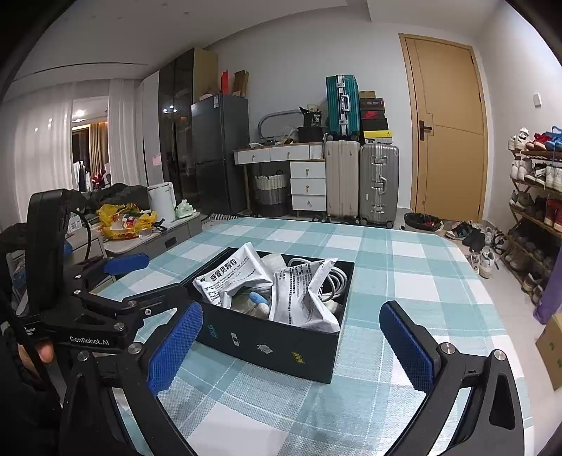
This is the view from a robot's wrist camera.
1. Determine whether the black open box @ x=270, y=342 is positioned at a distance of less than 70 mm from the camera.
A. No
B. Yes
A. No
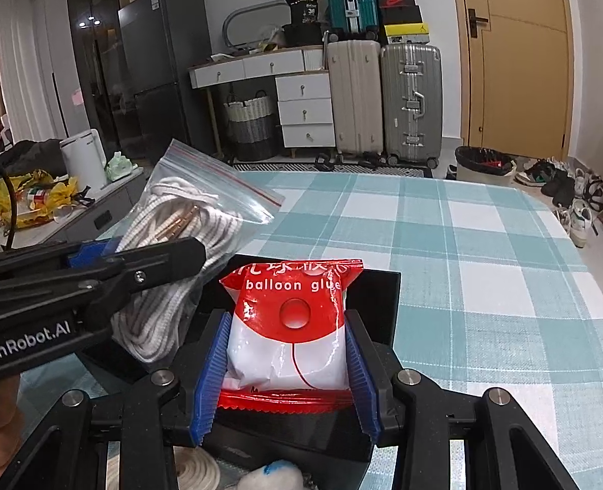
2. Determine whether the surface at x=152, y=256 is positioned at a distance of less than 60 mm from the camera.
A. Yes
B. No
B. No
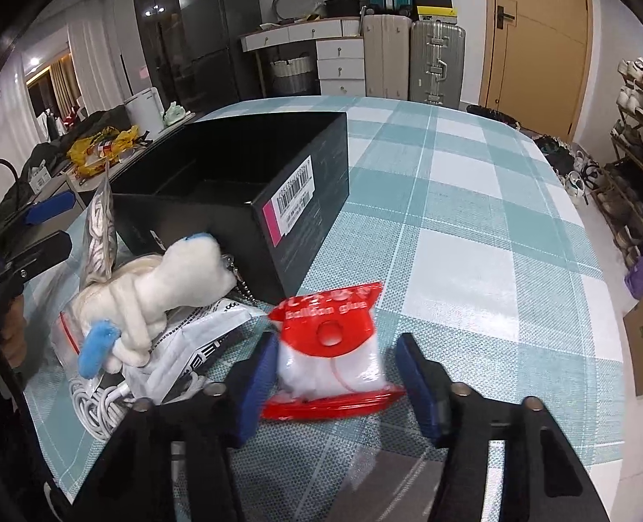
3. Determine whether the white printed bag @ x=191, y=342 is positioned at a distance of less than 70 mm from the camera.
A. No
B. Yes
A. No
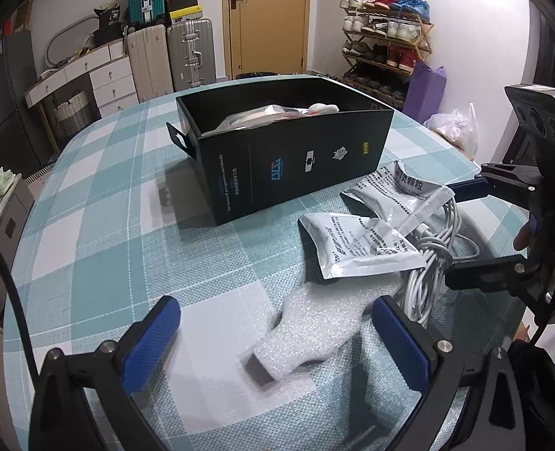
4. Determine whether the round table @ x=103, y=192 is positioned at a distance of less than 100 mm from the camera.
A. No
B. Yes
A. No
